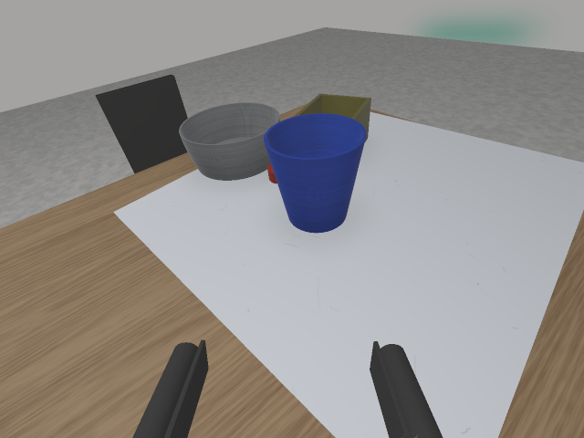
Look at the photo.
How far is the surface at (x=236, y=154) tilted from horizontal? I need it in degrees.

84°

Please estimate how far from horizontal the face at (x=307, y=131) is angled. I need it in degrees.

81°

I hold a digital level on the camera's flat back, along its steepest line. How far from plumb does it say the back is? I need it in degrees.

41°

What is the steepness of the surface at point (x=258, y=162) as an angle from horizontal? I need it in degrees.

78°

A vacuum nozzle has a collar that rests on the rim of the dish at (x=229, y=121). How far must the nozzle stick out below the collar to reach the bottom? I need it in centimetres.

5 cm

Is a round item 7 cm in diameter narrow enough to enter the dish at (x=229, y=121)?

yep

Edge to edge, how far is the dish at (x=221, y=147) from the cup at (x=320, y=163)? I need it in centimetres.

6 cm

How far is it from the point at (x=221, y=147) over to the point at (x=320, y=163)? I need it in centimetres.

16 cm

